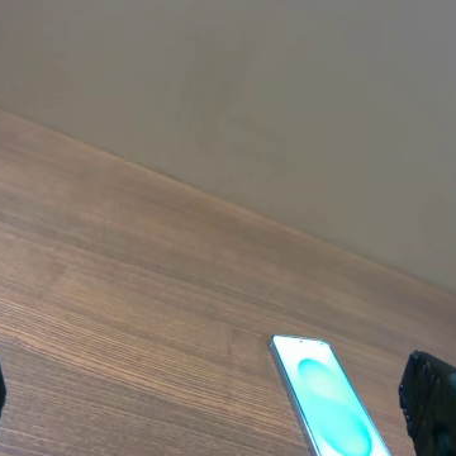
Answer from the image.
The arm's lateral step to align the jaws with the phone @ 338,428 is 10.8 cm right.
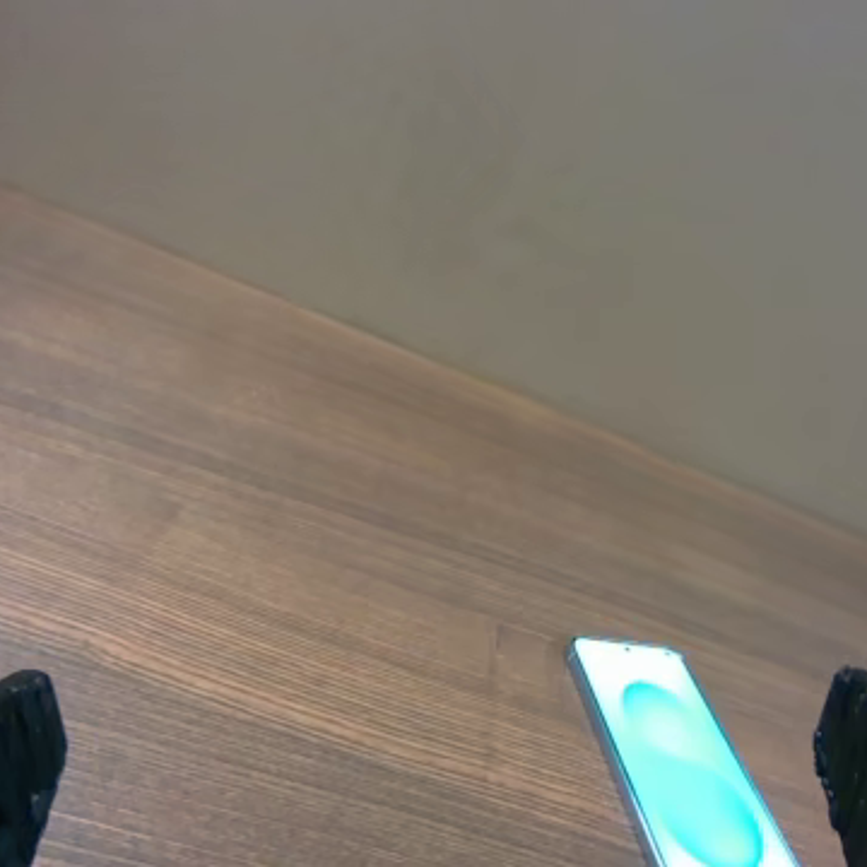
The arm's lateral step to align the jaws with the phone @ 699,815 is 10.8 cm right.
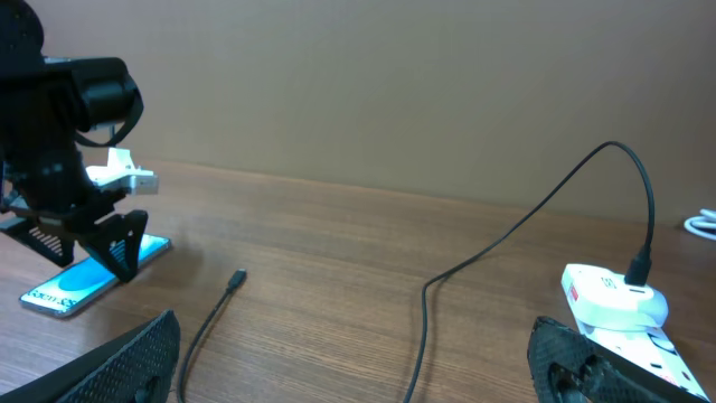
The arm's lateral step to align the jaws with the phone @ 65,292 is 30.4 cm left.
